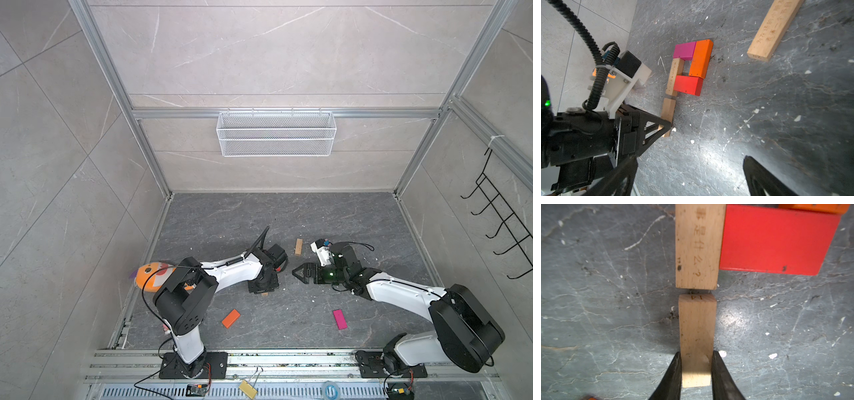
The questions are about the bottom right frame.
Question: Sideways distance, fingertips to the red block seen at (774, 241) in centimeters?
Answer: right by 4.1 cm

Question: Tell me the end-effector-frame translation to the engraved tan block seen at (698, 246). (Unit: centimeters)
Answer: right by 0.0 cm; up by 8.5 cm; forward by 0.1 cm

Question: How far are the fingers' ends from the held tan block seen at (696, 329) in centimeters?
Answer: 3.5 cm

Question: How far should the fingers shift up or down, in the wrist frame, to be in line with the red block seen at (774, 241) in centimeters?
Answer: up by 8.7 cm

